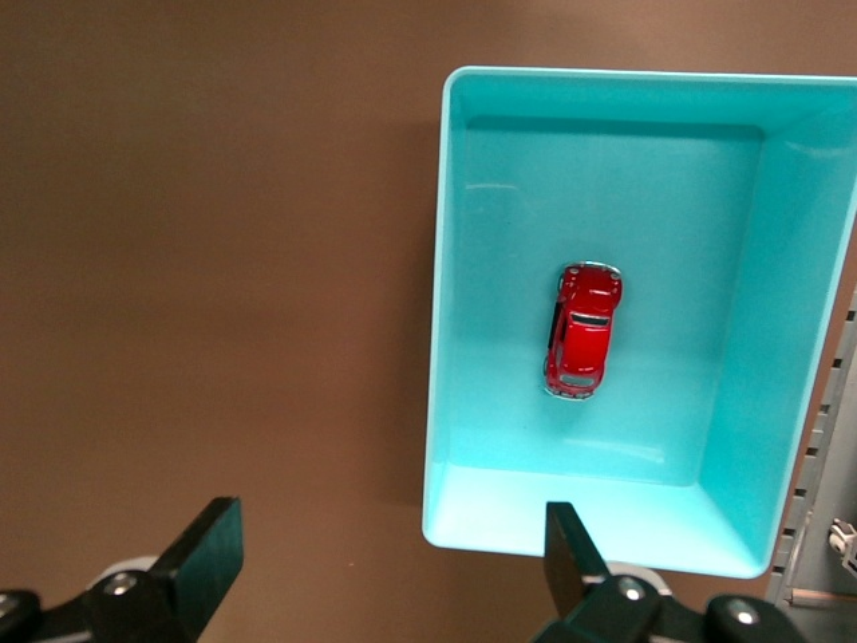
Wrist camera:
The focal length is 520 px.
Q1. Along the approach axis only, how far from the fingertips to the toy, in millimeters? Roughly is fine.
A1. Approx. 196 millimetres.

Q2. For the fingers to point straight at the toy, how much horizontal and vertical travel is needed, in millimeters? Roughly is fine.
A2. Correction is 115 millimetres right and 33 millimetres up.

